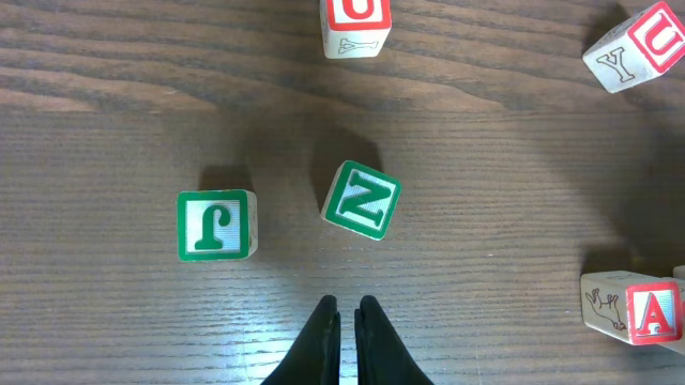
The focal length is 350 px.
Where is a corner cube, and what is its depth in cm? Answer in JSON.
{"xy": [637, 49], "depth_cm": 17.9}
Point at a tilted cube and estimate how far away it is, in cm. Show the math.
Location: (362, 199)
Endpoints: (331, 187), (393, 212)
Span in the image = √((393 - 331)² + (212 - 187)²) = 67 px
Physical span ≈ 3.1 cm
Depth = focal length × physical span / span in the image = 350 × 3.1 / 67 = 16.2 cm
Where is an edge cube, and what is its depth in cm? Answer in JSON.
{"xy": [641, 312], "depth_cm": 17.2}
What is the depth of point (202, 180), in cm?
17.9
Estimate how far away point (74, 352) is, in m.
0.168
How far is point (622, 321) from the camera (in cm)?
17.5
